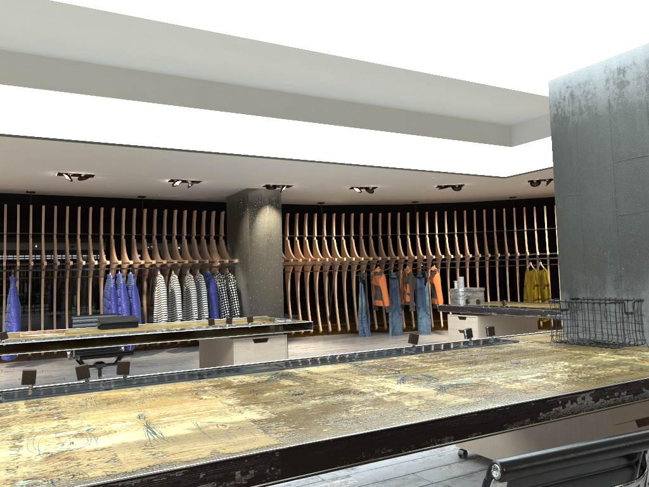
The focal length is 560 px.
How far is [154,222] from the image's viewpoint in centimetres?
1025

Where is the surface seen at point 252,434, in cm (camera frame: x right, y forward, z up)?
(-21, 167, -60)

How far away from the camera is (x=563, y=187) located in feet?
12.6

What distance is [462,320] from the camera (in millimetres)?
7532

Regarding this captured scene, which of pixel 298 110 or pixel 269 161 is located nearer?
pixel 298 110

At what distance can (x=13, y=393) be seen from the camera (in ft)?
7.70

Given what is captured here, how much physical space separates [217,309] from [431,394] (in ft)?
25.7

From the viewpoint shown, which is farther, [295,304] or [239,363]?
[295,304]

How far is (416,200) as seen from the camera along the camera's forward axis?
39.5 feet

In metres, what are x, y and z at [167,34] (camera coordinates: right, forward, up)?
(-1.00, 3.58, 1.27)

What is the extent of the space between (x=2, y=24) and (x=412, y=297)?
8676 millimetres

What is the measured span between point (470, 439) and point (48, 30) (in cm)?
334

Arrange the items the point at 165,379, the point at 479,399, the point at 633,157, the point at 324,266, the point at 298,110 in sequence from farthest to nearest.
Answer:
1. the point at 324,266
2. the point at 298,110
3. the point at 633,157
4. the point at 165,379
5. the point at 479,399

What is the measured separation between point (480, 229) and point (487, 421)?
2152cm

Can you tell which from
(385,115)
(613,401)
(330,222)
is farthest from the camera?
(330,222)

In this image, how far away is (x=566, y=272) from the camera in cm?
382

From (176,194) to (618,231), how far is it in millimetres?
8269

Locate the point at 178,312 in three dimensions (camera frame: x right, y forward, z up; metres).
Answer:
(-2.40, 9.22, -1.30)

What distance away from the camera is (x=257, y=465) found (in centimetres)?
147

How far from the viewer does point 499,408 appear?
6.23 ft

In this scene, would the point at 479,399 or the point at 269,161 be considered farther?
the point at 269,161

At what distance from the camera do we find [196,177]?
28.5 ft

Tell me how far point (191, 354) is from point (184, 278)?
178cm
